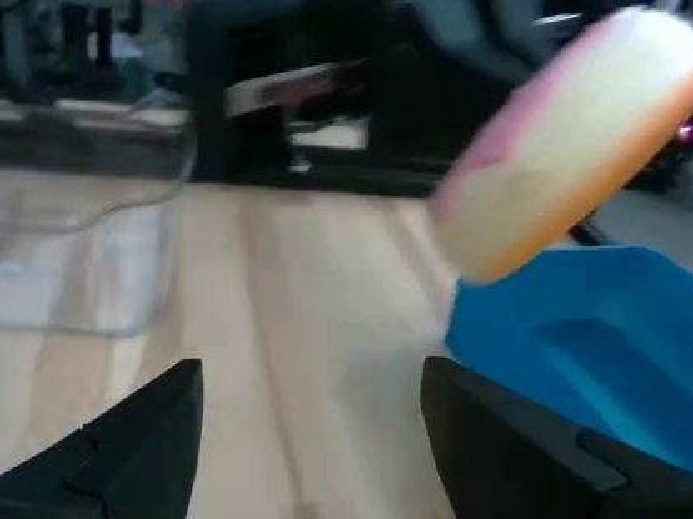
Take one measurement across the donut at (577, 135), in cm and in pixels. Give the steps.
Real size: about 3.6 cm
Edge pixels: (523, 85), (615, 190)
Size in the image = sqrt((615 - 523)^2 + (190 - 85)^2) = 140 px
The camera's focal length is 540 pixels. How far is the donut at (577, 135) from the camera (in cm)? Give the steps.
Depth = focal length * real size / size in the image = 540 * 3.6 / 140 = 13.9 cm
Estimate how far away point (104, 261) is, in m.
0.41
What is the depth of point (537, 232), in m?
0.14
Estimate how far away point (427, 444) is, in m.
0.32
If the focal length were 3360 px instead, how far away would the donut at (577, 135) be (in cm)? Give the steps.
Depth = focal length * real size / size in the image = 3360 * 3.6 / 140 = 86.4 cm
